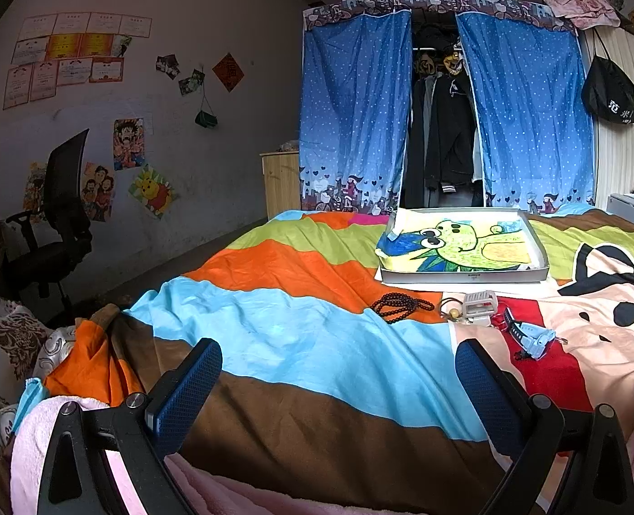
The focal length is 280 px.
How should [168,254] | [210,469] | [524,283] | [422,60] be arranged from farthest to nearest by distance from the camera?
[168,254], [422,60], [524,283], [210,469]

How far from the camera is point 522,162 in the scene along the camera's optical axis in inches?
39.51

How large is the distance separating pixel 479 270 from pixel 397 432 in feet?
1.261

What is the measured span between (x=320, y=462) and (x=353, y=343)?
171mm

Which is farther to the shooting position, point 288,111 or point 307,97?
point 288,111

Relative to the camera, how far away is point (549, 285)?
0.426m

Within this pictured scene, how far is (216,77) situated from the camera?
2034 millimetres

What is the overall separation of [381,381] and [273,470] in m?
0.163

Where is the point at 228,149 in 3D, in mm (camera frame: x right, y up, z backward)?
(-831, 992, -2349)

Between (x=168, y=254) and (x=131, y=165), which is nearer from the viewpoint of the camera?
(x=131, y=165)

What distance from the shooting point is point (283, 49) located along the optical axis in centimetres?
266.6

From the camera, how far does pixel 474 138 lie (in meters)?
1.180

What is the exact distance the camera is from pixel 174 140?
6.042 feet

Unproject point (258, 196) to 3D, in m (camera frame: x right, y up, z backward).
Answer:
(-0.617, 0.630, -2.812)

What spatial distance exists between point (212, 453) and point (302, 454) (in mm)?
85

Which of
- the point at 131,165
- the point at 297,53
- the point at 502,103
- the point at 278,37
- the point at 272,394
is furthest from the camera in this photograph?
the point at 297,53

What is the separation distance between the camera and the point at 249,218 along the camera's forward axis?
8.999ft

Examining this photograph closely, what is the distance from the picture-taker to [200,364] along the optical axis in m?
0.088

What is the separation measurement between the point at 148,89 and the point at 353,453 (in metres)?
2.325

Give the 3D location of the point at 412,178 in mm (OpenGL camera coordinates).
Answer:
(480, 402, -1305)

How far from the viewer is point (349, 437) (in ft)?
0.728

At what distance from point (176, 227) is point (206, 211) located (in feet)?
1.117
